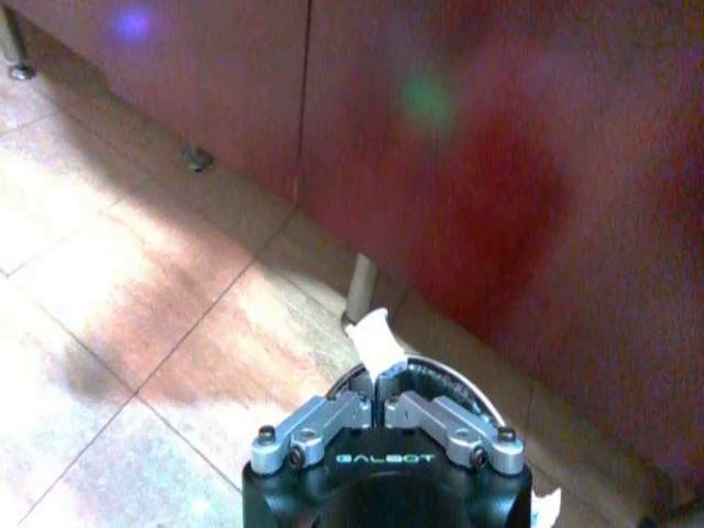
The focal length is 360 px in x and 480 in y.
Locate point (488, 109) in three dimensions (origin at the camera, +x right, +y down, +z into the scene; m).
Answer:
(0.143, -0.130, 0.381)

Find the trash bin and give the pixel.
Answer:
[462,385]

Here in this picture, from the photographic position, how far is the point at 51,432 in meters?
0.554

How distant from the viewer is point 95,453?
55.0 centimetres

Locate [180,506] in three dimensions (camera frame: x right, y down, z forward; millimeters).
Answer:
(-260, 263, 532)

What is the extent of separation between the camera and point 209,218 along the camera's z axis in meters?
0.833

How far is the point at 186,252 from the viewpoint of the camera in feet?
2.536

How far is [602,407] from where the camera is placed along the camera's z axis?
18.47 inches

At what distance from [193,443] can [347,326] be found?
1.042 feet

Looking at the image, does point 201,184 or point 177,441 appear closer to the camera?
point 177,441

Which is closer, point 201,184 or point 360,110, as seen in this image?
point 360,110

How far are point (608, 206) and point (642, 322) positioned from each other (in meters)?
0.117

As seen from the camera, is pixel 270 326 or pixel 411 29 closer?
pixel 411 29

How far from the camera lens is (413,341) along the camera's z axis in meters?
0.746

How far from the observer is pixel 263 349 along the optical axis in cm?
68.7

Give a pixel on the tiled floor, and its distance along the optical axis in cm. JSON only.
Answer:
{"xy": [144, 319], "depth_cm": 67.6}

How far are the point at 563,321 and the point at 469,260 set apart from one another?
0.416ft

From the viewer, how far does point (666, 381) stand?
1.361ft

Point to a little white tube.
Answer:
(371, 338)

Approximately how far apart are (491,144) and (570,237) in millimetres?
117
